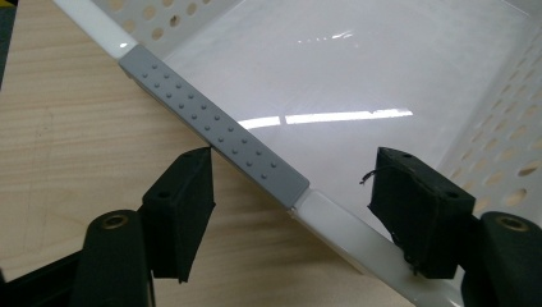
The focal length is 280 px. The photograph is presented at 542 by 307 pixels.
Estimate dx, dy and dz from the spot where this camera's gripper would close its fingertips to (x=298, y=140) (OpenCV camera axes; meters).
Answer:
(0.008, -0.016, 0.066)

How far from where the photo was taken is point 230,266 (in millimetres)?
150

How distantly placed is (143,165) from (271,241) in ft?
0.289

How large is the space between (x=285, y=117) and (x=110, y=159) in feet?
0.367

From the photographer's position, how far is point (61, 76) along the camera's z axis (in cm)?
18.6

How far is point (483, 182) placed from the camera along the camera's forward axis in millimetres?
133

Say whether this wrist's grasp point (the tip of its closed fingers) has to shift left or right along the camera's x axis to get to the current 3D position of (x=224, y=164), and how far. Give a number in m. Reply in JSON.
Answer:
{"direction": "left", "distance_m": 0.038}

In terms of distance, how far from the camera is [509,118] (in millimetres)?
163

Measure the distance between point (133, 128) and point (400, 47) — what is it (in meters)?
0.201

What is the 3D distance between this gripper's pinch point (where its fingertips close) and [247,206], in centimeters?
5.8

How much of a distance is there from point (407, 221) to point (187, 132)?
0.452 ft

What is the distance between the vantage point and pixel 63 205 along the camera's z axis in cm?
15.6

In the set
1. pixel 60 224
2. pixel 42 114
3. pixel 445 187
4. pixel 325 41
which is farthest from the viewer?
pixel 325 41

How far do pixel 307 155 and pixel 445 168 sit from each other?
3.47 inches

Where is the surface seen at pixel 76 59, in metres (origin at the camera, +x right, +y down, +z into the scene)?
(-0.136, -0.066, 0.192)

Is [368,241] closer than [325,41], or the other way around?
[368,241]

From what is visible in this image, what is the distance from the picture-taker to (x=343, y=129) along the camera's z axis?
18.4 centimetres

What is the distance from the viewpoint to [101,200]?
15.8 cm

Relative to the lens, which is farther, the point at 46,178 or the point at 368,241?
the point at 46,178

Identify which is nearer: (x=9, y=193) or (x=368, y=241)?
(x=368, y=241)

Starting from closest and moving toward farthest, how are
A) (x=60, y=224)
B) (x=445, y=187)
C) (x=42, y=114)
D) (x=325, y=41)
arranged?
(x=445, y=187) → (x=60, y=224) → (x=42, y=114) → (x=325, y=41)

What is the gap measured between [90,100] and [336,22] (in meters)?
0.187

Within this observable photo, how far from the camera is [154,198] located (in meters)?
0.067

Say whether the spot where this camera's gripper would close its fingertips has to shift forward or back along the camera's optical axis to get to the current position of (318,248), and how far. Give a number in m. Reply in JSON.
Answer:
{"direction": "forward", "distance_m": 0.041}

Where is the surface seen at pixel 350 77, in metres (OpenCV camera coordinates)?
(0.057, -0.055, 0.199)

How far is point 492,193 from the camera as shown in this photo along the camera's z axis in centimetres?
11.9

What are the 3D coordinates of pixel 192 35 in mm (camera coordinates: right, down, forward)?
(-58, -88, 205)
